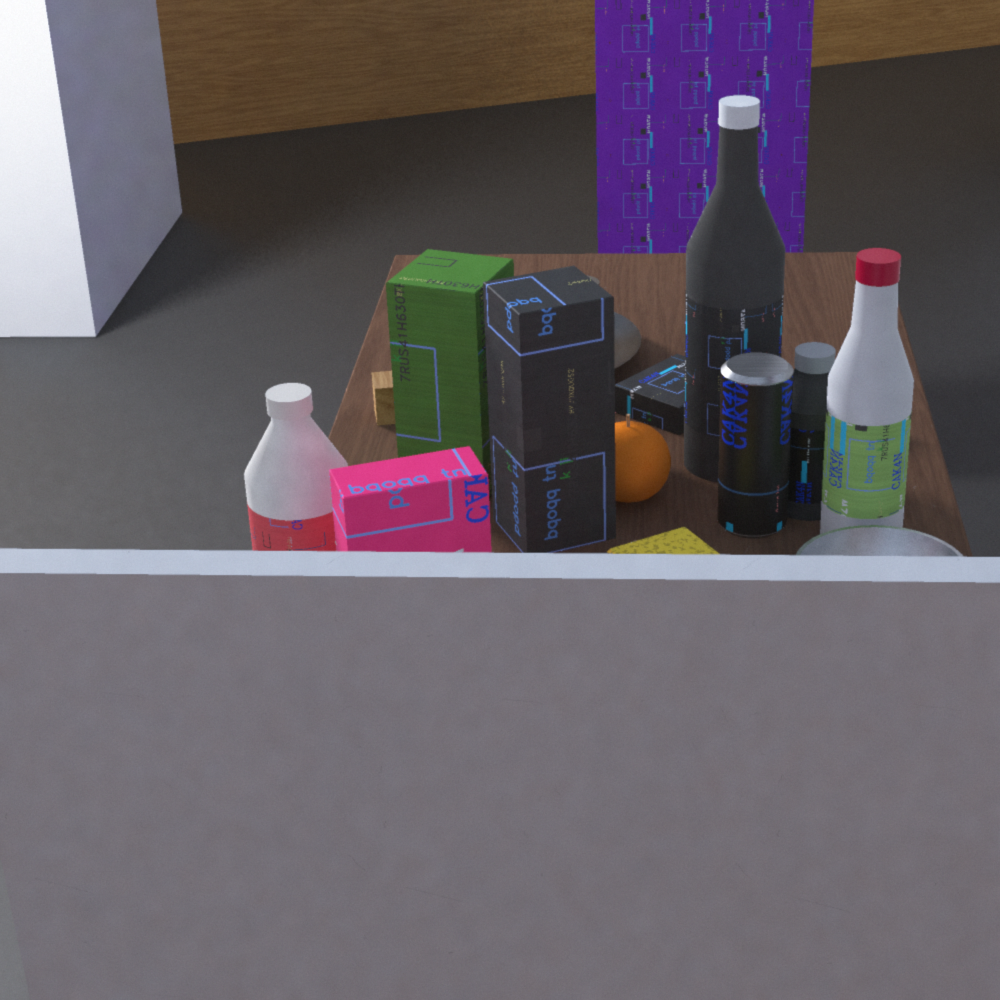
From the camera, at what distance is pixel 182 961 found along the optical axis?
2.779ft

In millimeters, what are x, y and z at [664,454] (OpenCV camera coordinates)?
(128, -35, 1424)

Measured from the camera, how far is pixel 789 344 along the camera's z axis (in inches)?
67.31

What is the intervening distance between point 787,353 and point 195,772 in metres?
1.01

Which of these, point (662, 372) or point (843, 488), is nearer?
point (843, 488)

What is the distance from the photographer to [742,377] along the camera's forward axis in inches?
52.35

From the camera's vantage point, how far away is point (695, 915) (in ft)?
2.66

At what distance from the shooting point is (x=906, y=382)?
1289 mm

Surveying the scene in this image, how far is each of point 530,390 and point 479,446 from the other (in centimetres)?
13.0

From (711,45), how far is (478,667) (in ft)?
6.64

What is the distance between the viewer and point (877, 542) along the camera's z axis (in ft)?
4.33

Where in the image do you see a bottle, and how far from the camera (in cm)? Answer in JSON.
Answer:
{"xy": [729, 282], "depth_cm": 138.9}

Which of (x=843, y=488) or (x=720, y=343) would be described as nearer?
(x=843, y=488)

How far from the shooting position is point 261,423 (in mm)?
3209

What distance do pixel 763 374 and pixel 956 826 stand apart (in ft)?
1.97

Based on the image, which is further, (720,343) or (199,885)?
(720,343)

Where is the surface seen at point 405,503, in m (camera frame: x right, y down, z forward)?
(-0.058, 0.002, 1.122)

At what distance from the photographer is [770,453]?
1.35m
